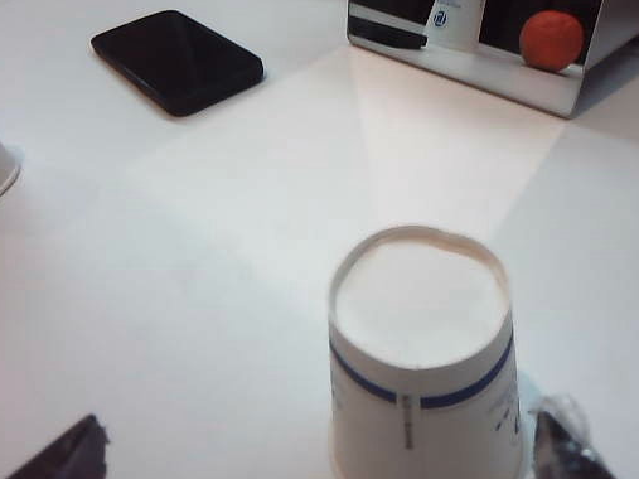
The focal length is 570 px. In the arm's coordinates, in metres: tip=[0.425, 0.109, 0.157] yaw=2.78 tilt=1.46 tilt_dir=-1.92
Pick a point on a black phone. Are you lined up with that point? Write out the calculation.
Black phone: pixel (179, 61)
Going straight down, the gripper lands: below the picture
Error right in the picture ≈ -0.157 m
Error up in the picture ≈ 0.359 m
Picture right, in the arm's axes = (cos(yaw), sin(yaw)) = (cos(2.78), sin(2.78)) = (-0.935, 0.354)
Picture up, in the arm's axes = (-sin(yaw), cos(yaw)) = (-0.354, -0.935)
Move = error right × picture right + error up × picture up = -0.157 × (-0.935, 0.354) + 0.359 × (-0.354, -0.935) = (0.020, -0.391) m
Goal = tip + move = (0.425, 0.109) + (0.020, -0.391) = (0.445, -0.282) m
Length of the move = √(0.020² + (-0.391)²) = 0.392 m
Lined up (within 0.02 m)? 0.392 ≥ 0.02, so no
